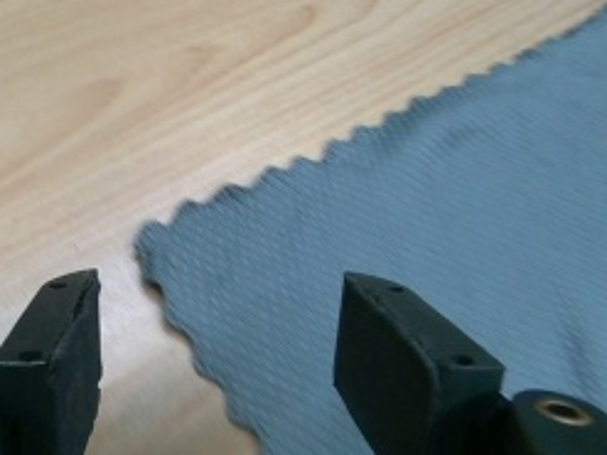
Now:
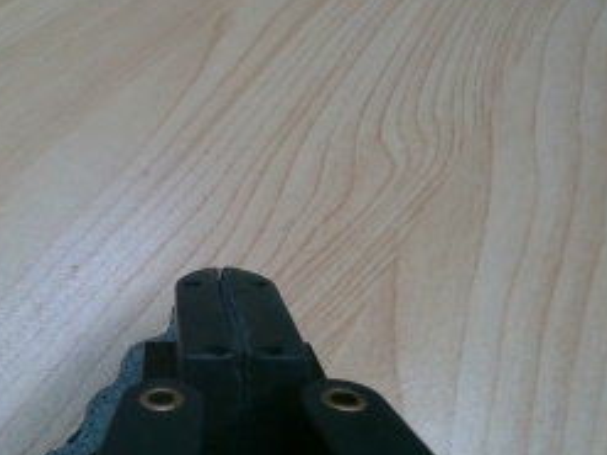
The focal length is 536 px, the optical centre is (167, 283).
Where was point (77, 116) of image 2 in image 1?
out of view
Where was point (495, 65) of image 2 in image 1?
out of view
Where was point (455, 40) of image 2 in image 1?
out of view
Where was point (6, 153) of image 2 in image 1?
out of view
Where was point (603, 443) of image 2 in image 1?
out of view
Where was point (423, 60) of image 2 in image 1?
out of view
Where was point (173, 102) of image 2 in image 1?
out of view
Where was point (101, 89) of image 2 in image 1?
out of view
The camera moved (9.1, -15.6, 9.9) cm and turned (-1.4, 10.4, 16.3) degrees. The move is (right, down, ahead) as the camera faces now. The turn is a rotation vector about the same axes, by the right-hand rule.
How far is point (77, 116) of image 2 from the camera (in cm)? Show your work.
In image 1: out of view, so can't triangulate
Depth ≈ 16.1 cm
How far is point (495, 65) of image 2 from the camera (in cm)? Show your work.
In image 1: out of view, so can't triangulate
Depth ≈ 20.3 cm
